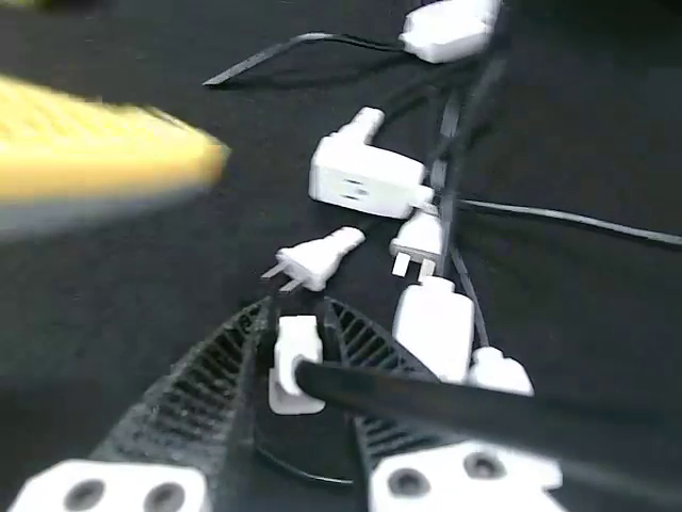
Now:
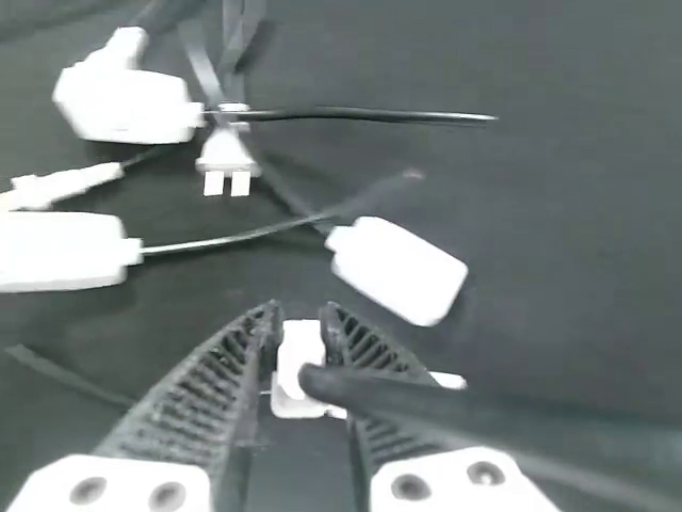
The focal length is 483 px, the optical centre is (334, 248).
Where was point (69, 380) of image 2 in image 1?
hidden
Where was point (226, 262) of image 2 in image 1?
hidden
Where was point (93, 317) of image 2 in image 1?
hidden
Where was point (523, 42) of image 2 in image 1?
out of view
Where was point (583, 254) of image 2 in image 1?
out of view
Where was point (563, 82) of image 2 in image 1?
out of view
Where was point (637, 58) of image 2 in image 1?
out of view
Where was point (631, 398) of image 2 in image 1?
out of view
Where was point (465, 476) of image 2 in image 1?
on the gripper
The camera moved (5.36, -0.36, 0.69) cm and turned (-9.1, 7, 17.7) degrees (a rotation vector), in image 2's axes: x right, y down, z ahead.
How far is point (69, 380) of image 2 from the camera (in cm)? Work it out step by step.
In image 1: hidden, so can't triangulate
Estimated depth ≈ 20.0 cm
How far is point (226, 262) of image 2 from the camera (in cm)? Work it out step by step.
In image 1: hidden, so can't triangulate
Estimated depth ≈ 22.0 cm
